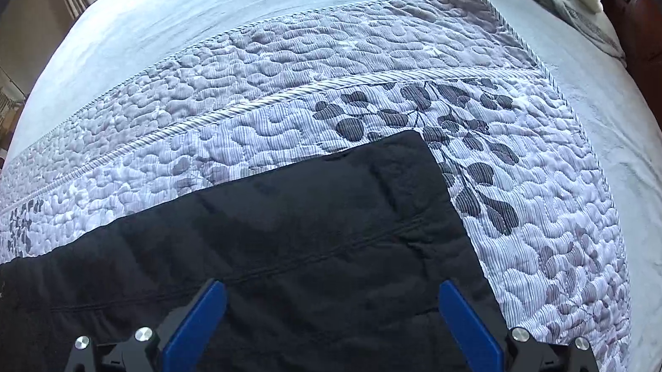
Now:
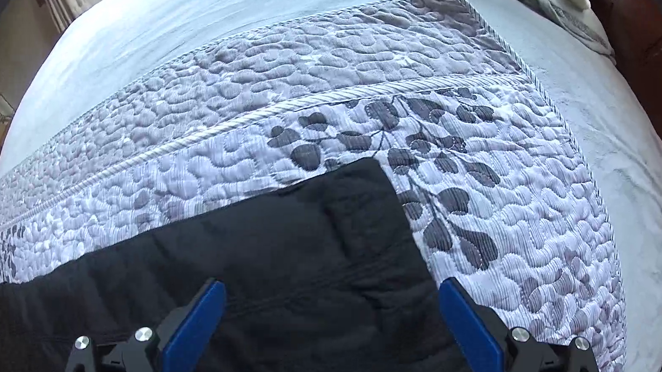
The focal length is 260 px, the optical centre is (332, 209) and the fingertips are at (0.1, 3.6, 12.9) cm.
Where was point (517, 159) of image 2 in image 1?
[533, 143]
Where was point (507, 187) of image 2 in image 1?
[525, 166]
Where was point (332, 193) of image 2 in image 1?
[380, 157]
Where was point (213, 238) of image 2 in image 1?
[264, 197]
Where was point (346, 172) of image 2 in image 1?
[392, 141]
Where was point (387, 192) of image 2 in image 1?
[429, 159]
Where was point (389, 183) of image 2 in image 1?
[430, 152]
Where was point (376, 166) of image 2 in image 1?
[419, 137]
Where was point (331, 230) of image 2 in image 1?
[380, 189]
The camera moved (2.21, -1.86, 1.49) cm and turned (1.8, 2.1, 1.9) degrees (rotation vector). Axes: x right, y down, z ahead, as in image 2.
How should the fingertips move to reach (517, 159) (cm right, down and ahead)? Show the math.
In image 1: (533, 143)
Lens distortion: too large to triangulate
Depth ≈ 16.9 cm
Right of the camera ≈ 15.0 cm
Down from the camera ≈ -4.1 cm
From the fingertips = (right, down, depth) - fingertips = (15.0, -4.1, 16.9) - (0.1, 3.6, 12.9) = (14.9, -7.7, 4.0) cm
Would closing now pinch that exact spot? no
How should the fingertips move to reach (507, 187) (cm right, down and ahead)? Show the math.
In image 1: (525, 166)
Lens distortion: too large to triangulate
Depth ≈ 16.0 cm
Right of the camera ≈ 13.0 cm
Down from the camera ≈ -1.6 cm
From the fingertips = (right, down, depth) - fingertips = (13.0, -1.6, 16.0) - (0.1, 3.6, 12.9) = (12.9, -5.2, 3.1) cm
Would closing now pinch that exact spot? no
